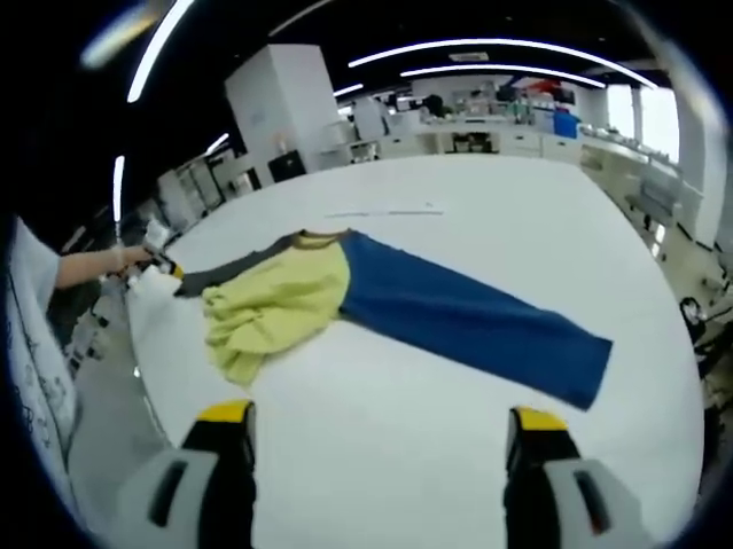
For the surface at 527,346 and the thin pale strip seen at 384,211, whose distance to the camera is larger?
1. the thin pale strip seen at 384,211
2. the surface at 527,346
1
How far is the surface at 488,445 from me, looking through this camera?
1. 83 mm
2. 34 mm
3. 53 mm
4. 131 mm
4
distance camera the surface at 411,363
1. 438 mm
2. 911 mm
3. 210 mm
3
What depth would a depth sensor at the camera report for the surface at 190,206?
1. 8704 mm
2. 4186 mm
2
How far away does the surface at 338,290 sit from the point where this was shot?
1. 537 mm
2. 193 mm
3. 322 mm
3
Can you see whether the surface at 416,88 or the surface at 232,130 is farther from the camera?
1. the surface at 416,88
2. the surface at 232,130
1
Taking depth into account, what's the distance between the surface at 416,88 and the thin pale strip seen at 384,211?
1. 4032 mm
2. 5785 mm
2
